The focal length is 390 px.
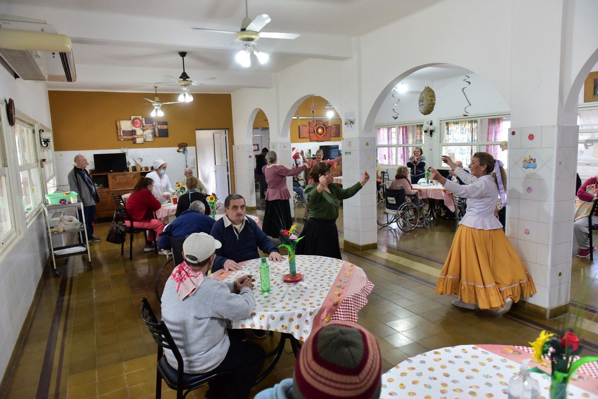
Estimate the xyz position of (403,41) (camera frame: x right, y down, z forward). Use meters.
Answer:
(1.30, -1.96, 4.90)

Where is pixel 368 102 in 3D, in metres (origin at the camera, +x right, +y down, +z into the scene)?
(0.99, -1.39, 5.64)

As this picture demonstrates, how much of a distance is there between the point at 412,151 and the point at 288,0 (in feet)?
26.3

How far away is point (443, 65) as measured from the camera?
5234mm

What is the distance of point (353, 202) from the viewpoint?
606 cm

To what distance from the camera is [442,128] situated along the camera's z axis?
10477 millimetres

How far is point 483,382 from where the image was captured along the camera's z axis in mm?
1558

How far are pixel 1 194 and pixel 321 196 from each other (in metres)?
3.21

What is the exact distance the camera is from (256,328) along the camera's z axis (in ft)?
7.35

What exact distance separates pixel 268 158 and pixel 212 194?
1.49 m

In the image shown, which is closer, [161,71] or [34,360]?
[34,360]

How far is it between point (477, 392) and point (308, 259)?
187cm

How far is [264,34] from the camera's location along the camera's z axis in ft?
12.6

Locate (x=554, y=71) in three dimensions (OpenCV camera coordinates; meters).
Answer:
(2.15, -1.08, 3.32)

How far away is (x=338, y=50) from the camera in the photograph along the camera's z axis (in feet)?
18.3

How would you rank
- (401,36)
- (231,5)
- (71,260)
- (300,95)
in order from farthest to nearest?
(300,95) > (71,260) > (401,36) > (231,5)

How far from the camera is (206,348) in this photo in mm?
2104

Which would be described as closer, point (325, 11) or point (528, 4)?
point (528, 4)

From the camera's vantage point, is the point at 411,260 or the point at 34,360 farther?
the point at 411,260

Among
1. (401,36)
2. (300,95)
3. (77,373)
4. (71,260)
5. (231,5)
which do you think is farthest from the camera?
(300,95)

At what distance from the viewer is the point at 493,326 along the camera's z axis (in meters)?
3.56

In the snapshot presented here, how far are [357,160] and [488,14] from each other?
2.57 metres

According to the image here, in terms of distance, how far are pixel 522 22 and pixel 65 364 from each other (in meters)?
4.88
